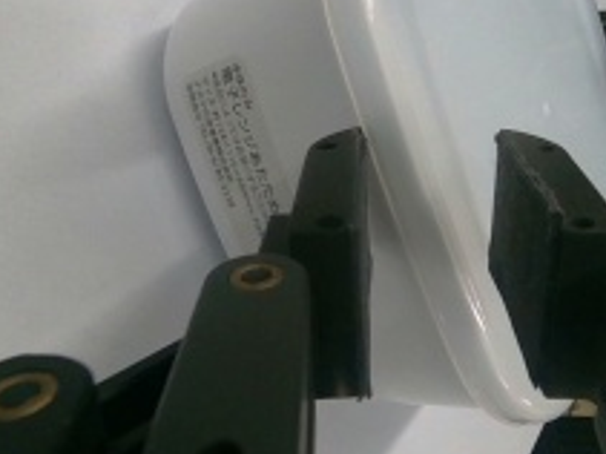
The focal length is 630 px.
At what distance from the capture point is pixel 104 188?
0.428 feet

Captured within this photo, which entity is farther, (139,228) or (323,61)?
(139,228)

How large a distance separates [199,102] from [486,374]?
0.07 meters

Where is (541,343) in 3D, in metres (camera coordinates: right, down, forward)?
(0.029, 0.014, 0.074)

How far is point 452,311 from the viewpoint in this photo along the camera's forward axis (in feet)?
0.31

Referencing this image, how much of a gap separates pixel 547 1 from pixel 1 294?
131mm

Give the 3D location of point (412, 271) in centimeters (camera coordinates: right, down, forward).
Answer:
(1.8, 0.7, 9.8)

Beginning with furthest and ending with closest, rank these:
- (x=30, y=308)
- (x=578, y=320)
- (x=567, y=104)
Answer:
(x=567, y=104) > (x=30, y=308) > (x=578, y=320)

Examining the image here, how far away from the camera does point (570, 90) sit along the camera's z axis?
14.8cm

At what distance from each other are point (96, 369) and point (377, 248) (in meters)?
0.06

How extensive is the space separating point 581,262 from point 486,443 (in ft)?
0.54

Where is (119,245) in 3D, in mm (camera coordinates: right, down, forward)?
(-36, 4, 131)

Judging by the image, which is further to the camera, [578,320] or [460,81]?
[460,81]

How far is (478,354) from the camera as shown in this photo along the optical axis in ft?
0.32

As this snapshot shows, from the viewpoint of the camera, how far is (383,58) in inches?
3.39

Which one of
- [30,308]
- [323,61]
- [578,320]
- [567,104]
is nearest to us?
[578,320]

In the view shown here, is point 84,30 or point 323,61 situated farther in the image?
point 84,30

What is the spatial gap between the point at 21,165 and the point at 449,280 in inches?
3.13

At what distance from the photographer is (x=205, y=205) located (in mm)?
135

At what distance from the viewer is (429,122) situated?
0.09m

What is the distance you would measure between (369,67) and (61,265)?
7.0 centimetres

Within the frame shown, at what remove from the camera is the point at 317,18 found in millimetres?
90

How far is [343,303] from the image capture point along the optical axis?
7.5 centimetres
